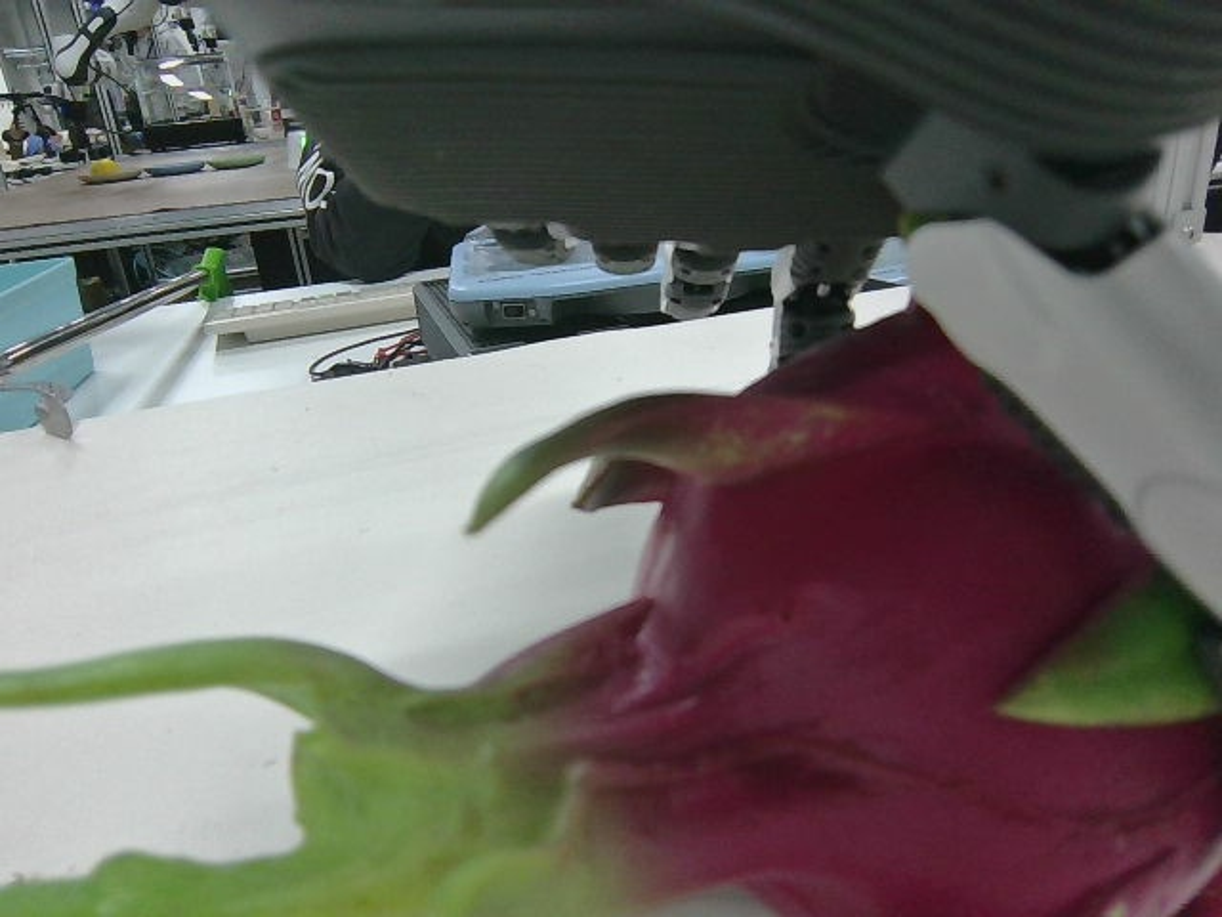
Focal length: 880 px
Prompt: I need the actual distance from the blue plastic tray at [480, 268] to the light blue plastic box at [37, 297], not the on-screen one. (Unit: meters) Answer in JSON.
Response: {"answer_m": 0.395}

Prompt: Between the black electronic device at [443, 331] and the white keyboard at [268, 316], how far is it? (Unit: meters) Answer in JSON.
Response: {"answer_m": 0.334}

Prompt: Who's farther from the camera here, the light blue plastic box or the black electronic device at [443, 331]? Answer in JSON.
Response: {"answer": "light blue plastic box"}

